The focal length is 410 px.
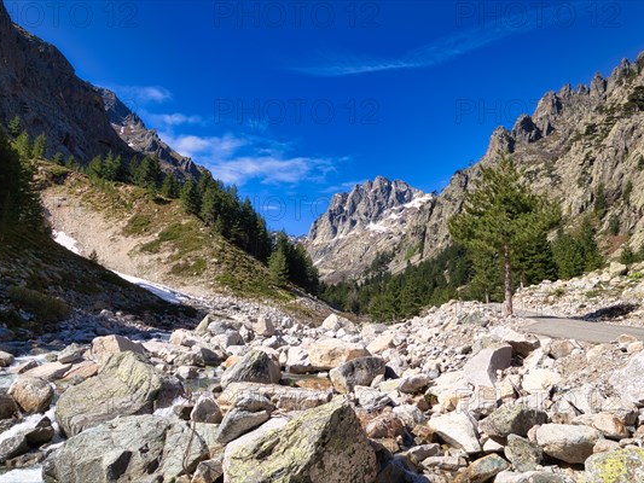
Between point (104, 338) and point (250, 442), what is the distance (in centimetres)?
1257

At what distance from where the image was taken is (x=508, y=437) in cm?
822

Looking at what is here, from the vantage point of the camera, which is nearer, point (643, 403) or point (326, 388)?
point (643, 403)

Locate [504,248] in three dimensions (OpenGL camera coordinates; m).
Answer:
(11.45, -0.43, -25.24)

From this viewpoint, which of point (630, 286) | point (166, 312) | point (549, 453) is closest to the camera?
point (549, 453)

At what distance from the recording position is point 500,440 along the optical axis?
27.8 ft

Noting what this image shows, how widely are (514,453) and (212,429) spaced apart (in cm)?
640

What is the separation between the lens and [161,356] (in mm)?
18393

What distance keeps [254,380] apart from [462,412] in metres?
6.90

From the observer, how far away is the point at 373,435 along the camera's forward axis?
8824 millimetres

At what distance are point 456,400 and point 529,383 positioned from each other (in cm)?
208

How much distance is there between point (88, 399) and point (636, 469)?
468 inches

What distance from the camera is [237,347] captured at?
2184 centimetres

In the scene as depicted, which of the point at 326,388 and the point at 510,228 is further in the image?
the point at 510,228

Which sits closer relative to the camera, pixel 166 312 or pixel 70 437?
pixel 70 437

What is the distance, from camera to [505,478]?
23.3ft

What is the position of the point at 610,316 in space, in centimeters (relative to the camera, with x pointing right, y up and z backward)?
(1785, -467, -2470)

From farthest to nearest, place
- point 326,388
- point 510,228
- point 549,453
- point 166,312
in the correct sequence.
point 166,312, point 510,228, point 326,388, point 549,453

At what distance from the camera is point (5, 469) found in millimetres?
8504

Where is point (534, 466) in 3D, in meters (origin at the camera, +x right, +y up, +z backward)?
(4.04, -4.28, -7.63)

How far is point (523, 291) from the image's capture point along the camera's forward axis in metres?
43.0

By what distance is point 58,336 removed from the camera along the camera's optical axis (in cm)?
2263

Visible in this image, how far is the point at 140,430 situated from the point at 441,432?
6583mm
